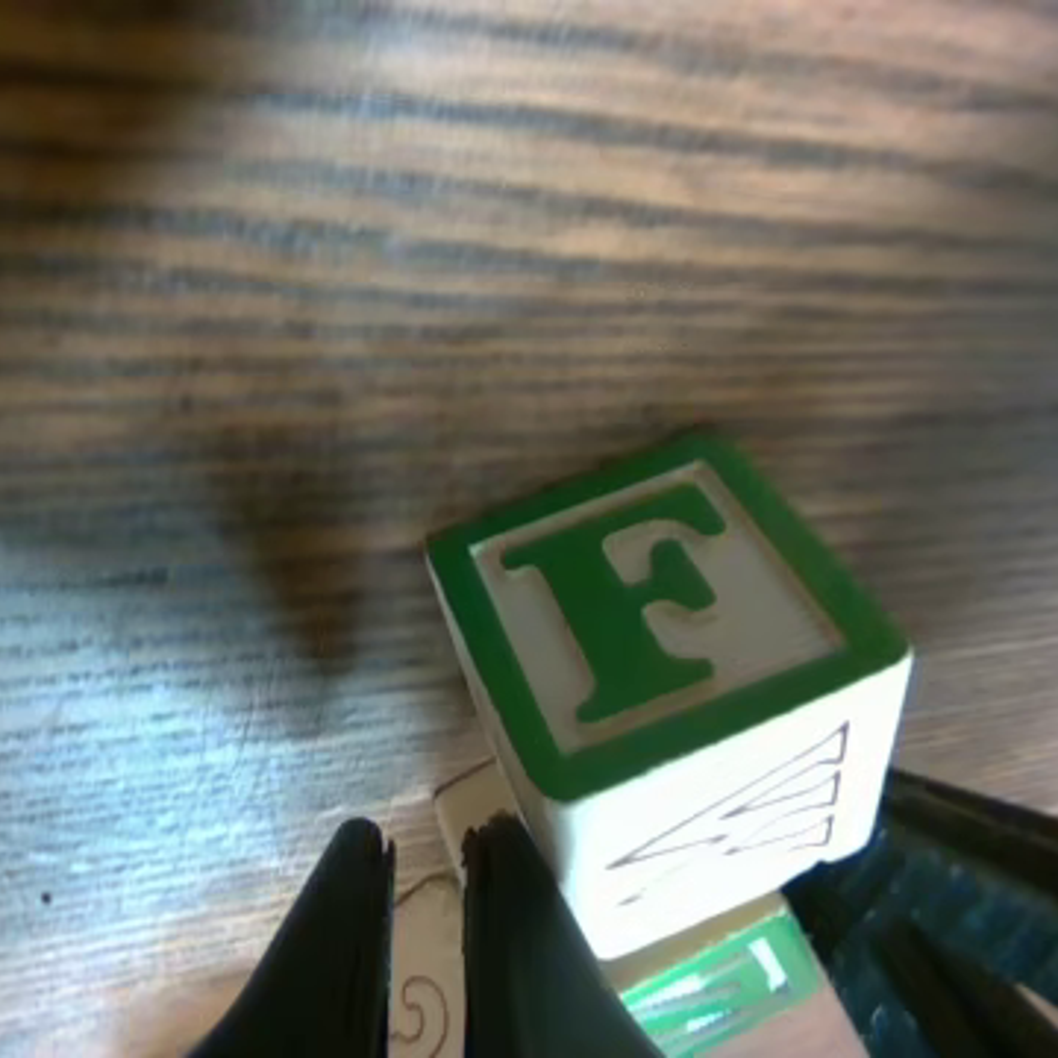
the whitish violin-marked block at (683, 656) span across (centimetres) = 3.1
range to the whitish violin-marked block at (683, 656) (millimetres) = 75
